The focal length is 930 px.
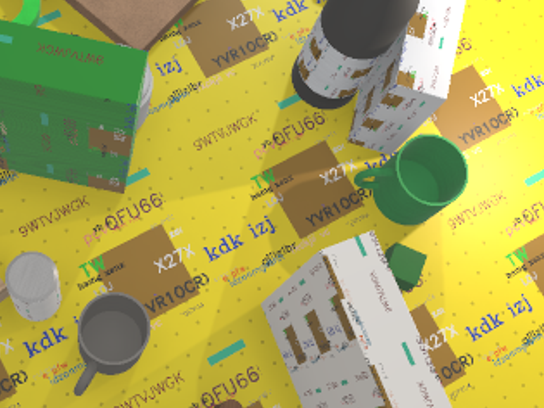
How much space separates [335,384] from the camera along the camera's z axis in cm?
92.1

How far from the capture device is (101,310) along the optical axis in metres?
1.038

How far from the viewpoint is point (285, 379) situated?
1082mm

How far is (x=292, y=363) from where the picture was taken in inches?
41.46

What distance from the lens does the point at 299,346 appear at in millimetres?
1000

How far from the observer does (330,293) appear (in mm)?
838

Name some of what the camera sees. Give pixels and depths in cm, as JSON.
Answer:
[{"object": "bottle", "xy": [358, 25], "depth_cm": 96.8}, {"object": "box", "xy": [439, 14], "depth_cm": 103.2}, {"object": "mug", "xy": [111, 336], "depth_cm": 105.2}]

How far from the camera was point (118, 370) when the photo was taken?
100.6 cm
